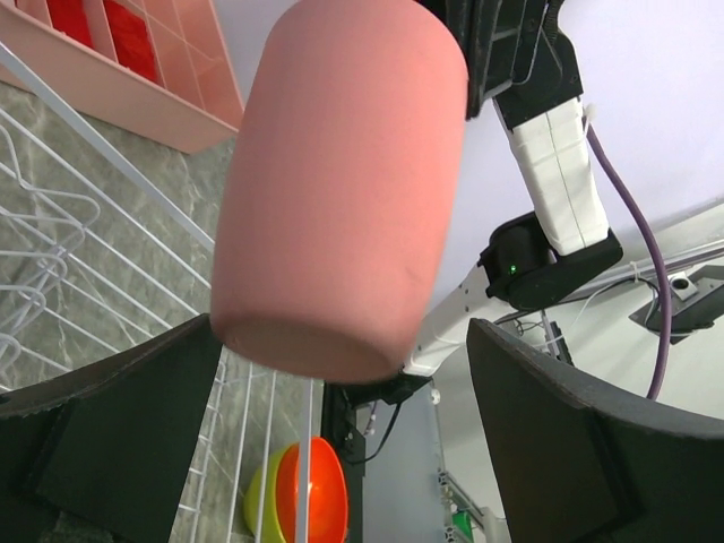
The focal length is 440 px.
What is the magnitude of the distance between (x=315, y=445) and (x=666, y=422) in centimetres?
44.6

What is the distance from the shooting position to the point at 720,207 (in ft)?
2.795

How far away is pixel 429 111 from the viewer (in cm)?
12.0

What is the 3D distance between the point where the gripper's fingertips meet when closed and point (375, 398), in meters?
0.568

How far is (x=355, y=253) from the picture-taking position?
0.100 m

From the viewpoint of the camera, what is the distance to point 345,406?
700mm

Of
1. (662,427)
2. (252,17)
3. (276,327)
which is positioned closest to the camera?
(662,427)

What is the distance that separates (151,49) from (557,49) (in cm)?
39.0

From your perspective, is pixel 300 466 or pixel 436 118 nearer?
pixel 436 118

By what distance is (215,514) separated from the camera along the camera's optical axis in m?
0.410

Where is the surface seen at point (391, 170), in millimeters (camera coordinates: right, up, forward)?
(8, 26, 109)

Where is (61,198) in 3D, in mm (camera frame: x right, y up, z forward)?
(-257, 65, 376)

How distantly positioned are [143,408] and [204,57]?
57.3 cm

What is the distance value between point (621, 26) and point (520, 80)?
55.1 cm

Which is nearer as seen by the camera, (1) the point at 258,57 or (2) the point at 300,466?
(2) the point at 300,466

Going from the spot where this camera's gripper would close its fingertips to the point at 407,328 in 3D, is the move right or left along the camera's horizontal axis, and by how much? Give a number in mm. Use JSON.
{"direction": "right", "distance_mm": 18}

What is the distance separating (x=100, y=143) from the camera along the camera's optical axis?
28.6cm

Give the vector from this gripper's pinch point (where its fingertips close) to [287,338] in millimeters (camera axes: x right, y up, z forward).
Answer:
(-12, 2, -43)

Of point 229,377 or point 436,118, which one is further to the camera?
point 229,377

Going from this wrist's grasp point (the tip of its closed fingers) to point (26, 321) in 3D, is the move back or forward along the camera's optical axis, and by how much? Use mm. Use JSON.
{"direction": "forward", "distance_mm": 166}

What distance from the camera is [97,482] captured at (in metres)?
0.081

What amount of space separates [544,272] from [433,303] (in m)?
0.560

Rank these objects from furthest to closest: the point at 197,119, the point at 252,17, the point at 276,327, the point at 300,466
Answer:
the point at 252,17 > the point at 197,119 > the point at 300,466 > the point at 276,327

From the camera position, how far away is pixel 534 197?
0.406 meters

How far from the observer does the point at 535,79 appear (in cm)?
29.7

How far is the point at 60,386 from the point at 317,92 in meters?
0.087

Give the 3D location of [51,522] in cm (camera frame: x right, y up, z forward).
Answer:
(-5.1, -4.1, 7.3)
